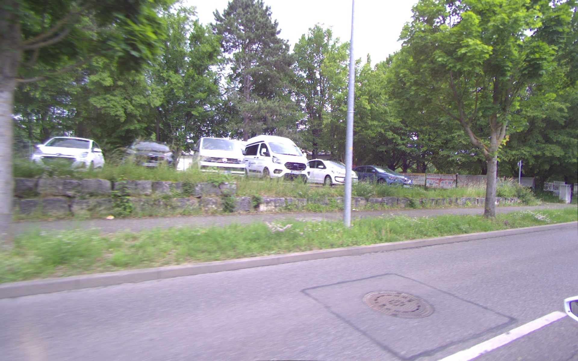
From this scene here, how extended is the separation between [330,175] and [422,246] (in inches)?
292

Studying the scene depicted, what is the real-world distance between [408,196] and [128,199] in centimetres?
1183

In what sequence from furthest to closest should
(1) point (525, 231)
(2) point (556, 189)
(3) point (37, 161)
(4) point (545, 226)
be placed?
1. (2) point (556, 189)
2. (4) point (545, 226)
3. (1) point (525, 231)
4. (3) point (37, 161)

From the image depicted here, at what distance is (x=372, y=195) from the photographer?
13135mm

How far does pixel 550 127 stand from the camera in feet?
80.5

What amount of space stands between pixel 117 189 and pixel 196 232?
4.17 m

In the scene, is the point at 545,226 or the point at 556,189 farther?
the point at 556,189

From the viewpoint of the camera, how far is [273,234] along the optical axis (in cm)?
651

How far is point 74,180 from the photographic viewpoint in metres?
8.20

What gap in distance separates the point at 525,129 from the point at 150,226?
107ft

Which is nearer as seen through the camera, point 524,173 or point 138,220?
point 138,220

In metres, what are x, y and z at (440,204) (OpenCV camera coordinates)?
(7.63, 1.05, 15.12)

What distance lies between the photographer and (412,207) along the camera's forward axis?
44.2 ft

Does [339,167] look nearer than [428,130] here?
Yes

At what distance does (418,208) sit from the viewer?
13.1 meters

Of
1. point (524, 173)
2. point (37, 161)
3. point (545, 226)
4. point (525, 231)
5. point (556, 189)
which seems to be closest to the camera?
point (37, 161)

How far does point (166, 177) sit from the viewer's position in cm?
981

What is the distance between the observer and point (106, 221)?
7310 millimetres

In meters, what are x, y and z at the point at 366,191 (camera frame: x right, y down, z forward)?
(3.40, 0.38, 13.41)

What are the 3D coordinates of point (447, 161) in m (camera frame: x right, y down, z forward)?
(15.26, -2.01, 28.93)

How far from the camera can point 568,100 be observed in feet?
77.4

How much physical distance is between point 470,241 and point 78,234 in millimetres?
8747

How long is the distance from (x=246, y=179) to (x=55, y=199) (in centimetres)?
560
